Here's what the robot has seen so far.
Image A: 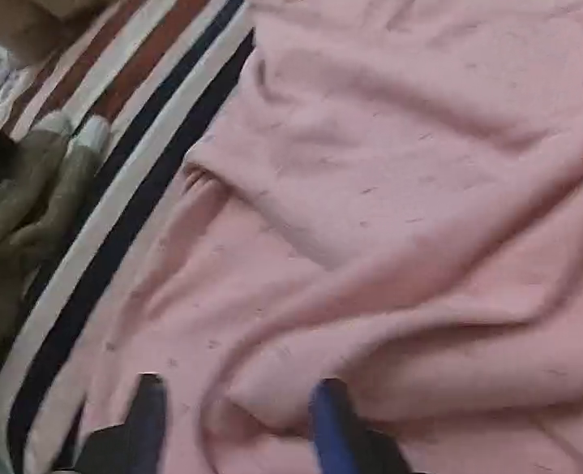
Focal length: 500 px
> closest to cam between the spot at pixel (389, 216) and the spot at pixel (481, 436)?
spot at pixel (481, 436)
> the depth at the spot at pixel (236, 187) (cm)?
26.7
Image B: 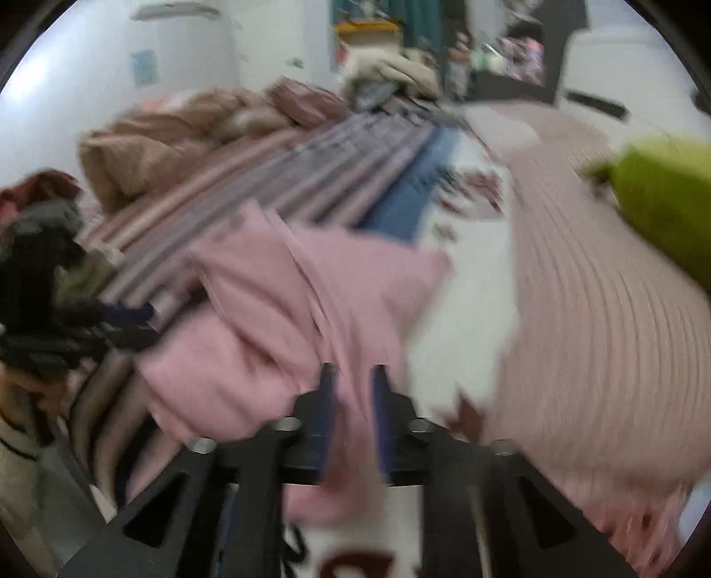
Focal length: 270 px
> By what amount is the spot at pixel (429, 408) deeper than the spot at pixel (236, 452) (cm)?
11.4
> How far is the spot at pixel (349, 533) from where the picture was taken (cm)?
12.4
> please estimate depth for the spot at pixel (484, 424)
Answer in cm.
16.4
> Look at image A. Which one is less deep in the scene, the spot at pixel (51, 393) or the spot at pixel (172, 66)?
spot at pixel (51, 393)
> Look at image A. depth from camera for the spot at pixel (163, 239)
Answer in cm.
27.4
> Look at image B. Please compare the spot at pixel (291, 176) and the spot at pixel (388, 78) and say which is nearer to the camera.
spot at pixel (291, 176)
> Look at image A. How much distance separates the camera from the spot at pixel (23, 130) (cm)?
56.6
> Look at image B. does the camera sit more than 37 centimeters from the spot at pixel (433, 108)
yes
